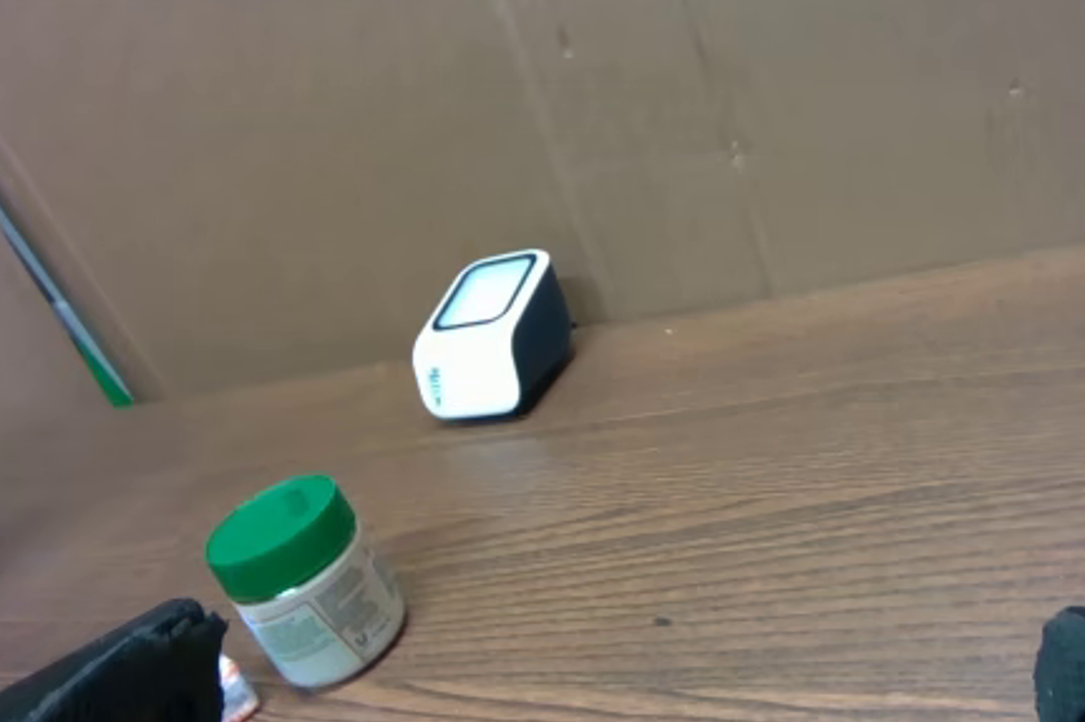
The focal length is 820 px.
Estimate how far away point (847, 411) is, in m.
0.466
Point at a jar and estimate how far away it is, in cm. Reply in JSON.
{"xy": [300, 574], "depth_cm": 36.9}
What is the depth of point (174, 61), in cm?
74.0
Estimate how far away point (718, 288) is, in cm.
66.4
